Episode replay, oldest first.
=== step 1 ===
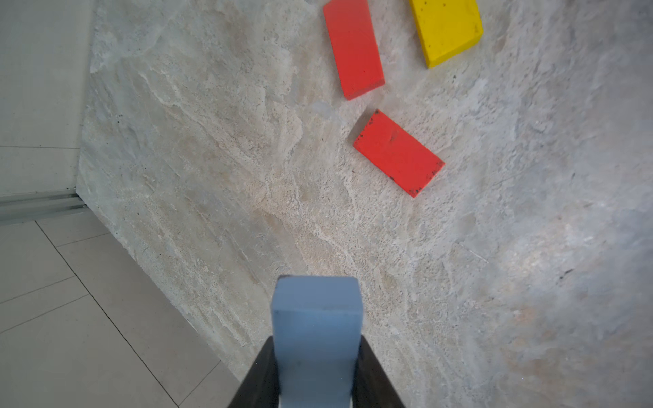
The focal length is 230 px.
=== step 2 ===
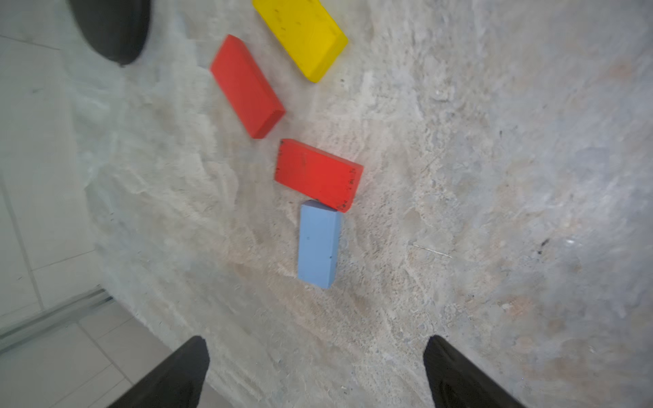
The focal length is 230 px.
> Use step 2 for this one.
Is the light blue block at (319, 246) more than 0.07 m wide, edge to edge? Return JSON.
{"estimate": false}
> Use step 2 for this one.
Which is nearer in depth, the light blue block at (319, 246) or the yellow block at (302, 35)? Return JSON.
{"estimate": "yellow block"}
